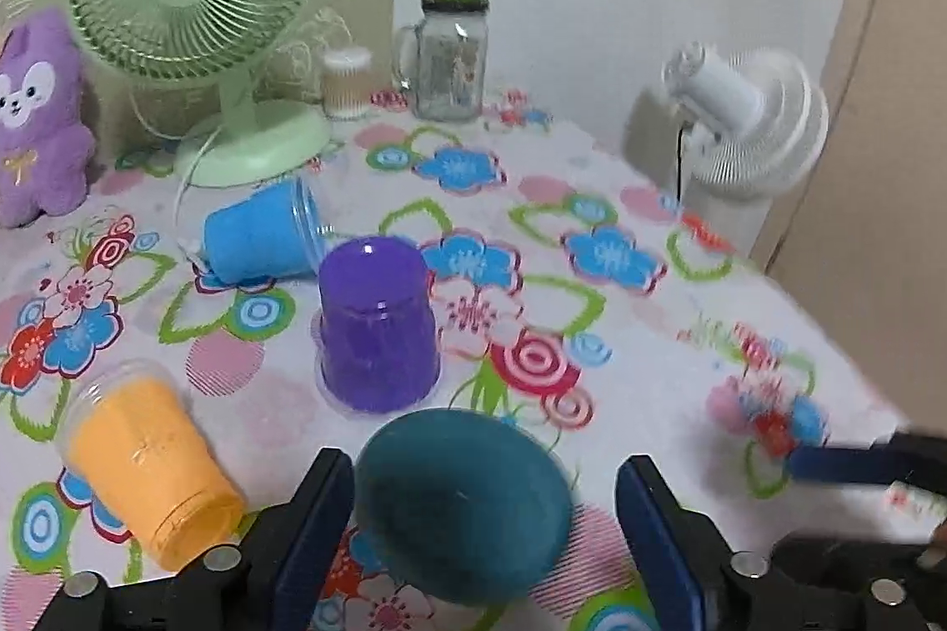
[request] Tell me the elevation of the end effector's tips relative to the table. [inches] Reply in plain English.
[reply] The tips are 4.7 inches up.
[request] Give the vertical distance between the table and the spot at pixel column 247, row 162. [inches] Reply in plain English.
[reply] Its height is 0.6 inches.
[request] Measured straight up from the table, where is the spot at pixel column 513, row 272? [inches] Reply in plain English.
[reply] Its height is 0.0 inches.
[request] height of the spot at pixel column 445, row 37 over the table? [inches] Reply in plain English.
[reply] Its height is 4.0 inches.
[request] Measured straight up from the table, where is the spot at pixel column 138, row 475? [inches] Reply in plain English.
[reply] It's 2.2 inches up.
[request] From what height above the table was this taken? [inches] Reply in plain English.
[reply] It's 9.4 inches up.
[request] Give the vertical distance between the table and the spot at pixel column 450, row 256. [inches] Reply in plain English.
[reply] It's 0.0 inches up.
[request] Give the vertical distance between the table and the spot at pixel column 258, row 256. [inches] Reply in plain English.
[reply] Its height is 1.3 inches.
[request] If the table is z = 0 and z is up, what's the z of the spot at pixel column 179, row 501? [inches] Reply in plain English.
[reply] Its height is 2.0 inches.
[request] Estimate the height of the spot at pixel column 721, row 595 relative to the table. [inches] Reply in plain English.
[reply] Its height is 6.4 inches.
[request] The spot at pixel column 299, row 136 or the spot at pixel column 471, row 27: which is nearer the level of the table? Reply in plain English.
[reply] The spot at pixel column 299, row 136 is lower.
